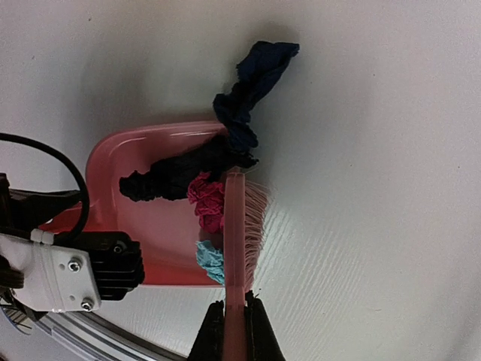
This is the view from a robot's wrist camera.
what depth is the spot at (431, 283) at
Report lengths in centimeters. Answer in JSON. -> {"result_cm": 20.2}
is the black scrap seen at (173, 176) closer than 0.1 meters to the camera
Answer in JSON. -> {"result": false}
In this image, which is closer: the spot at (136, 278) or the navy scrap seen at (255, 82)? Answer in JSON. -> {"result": "spot at (136, 278)"}
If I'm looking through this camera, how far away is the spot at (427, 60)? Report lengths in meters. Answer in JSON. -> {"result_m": 0.170}
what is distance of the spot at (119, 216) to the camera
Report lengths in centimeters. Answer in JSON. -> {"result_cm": 22.5}
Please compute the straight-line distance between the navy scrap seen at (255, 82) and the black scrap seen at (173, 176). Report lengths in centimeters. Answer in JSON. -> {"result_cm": 9.7}
